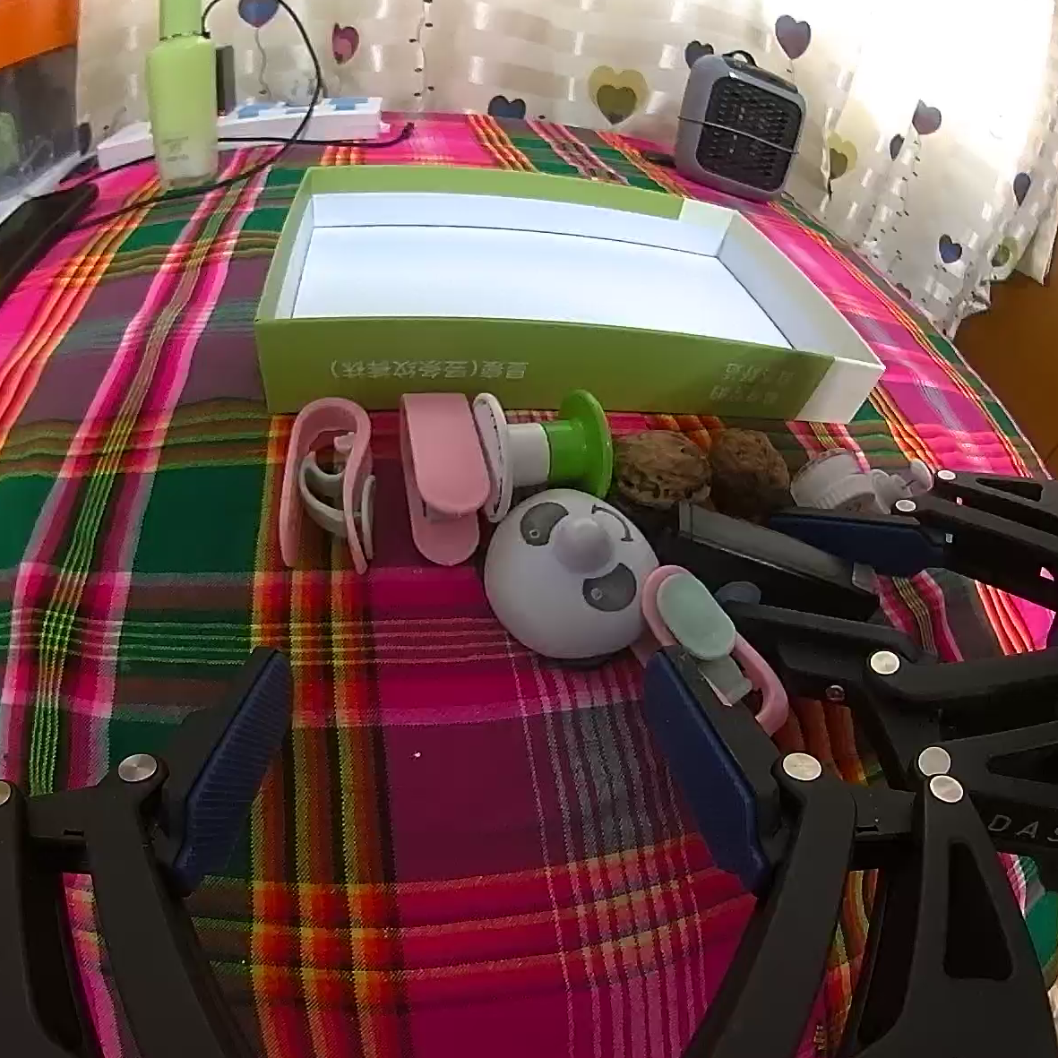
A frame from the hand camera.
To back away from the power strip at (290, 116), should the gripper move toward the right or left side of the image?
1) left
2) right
2)
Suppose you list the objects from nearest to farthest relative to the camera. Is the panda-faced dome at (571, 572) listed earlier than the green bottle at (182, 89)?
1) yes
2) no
1)
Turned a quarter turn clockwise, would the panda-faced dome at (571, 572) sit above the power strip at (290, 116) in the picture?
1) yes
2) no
2)
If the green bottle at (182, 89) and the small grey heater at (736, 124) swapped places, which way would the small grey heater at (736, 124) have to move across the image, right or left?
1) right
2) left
2)
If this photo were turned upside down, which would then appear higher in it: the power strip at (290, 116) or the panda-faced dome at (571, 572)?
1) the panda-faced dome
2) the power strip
1)
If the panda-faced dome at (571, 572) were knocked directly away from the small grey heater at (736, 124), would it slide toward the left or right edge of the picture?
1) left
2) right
1)
